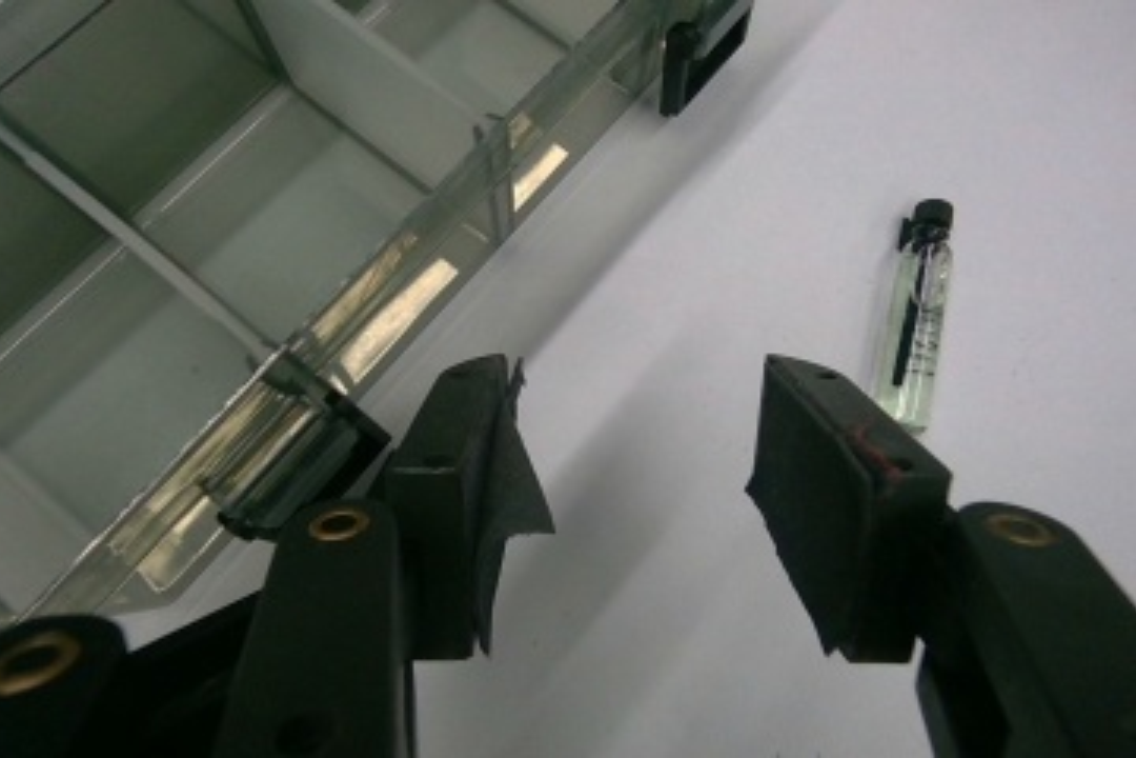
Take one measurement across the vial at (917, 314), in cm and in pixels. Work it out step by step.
Real size ≈ 1.2 cm
Endpoints: (887, 310), (943, 319)
Apparent size = √((943 - 887)² + (319 - 310)²) = 57 px
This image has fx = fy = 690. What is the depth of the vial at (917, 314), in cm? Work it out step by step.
Distance from the camera = focal length × real size / apparent size = 690 × 1.2 / 57 = 14.5 cm
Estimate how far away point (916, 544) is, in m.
0.07
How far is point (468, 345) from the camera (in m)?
0.14
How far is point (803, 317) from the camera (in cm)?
14.8
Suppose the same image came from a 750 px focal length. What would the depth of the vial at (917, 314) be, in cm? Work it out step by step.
Distance from the camera = focal length × real size / apparent size = 750 × 1.2 / 57 = 15.8 cm
